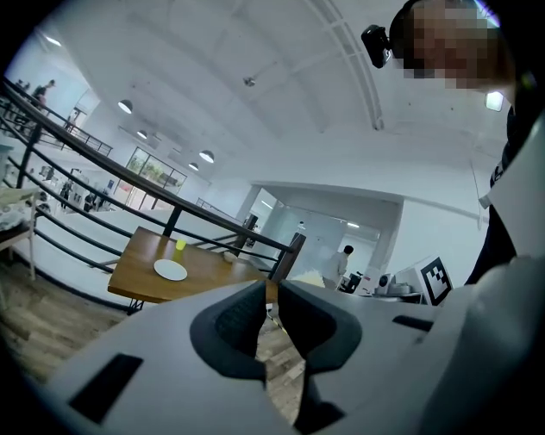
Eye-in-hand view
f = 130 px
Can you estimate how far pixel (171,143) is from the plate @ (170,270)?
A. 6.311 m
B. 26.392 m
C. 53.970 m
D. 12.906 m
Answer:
A
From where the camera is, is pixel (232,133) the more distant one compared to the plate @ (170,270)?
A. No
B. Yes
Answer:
B
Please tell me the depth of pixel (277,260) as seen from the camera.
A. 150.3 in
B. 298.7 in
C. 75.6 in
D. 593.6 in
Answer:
C
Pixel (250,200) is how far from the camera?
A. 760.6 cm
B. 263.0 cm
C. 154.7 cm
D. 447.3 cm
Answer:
D
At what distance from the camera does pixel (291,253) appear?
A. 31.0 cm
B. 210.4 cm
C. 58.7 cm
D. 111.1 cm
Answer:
B
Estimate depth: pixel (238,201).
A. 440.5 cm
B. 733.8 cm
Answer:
A
